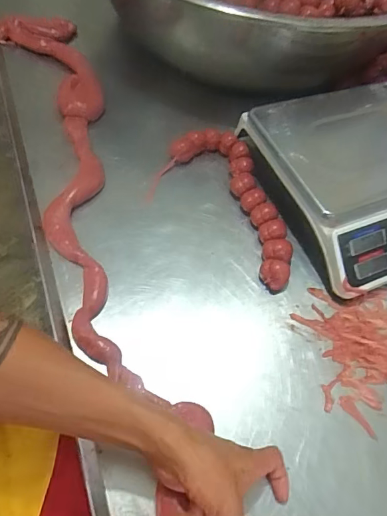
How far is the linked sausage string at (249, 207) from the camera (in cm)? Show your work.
Edges: (169, 148), (290, 273)
Physical size ~ 27.2 cm
Apparent size = sqrt((290 - 169)**2 + (273 - 148)**2) = 174 px
Focal length ~ 410 px
Distance = focal length * physical size / apparent size = 410 * 27.2 / 174 = 64.1 cm
